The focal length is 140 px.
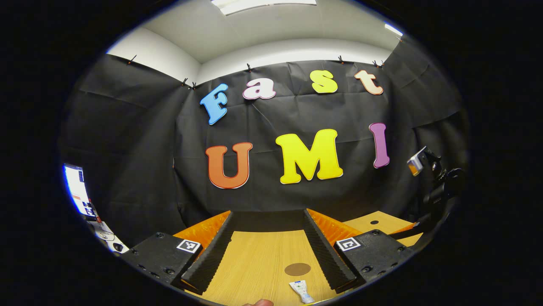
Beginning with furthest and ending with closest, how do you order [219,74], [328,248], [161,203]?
[219,74], [161,203], [328,248]

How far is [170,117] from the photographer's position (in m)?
0.756

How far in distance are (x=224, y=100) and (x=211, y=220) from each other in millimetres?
967

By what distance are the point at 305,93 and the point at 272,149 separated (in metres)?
0.481

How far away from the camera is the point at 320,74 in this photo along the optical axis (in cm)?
78.6

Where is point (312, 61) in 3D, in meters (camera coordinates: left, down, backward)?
(-0.349, -0.897, -0.829)

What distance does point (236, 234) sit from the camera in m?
0.649

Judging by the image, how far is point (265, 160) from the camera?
75.2 centimetres

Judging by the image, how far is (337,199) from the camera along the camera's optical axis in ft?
2.151

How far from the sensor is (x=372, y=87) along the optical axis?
65.8 cm

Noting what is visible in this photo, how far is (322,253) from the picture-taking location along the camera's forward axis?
7.2 centimetres

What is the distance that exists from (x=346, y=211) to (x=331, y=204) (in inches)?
4.98

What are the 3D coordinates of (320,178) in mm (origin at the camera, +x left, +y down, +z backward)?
(-263, 134, -685)

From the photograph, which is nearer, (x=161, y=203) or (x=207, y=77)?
(x=161, y=203)

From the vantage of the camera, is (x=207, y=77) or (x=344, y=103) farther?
(x=207, y=77)

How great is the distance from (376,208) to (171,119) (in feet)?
5.172

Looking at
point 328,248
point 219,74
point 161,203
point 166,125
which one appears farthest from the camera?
point 219,74

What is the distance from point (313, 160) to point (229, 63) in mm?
1483

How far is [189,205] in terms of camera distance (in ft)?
2.362

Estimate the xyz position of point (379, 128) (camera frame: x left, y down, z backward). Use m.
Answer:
(-0.678, -0.199, -0.631)

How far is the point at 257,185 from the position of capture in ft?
2.427

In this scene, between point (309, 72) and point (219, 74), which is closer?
point (309, 72)

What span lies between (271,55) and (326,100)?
0.890 meters
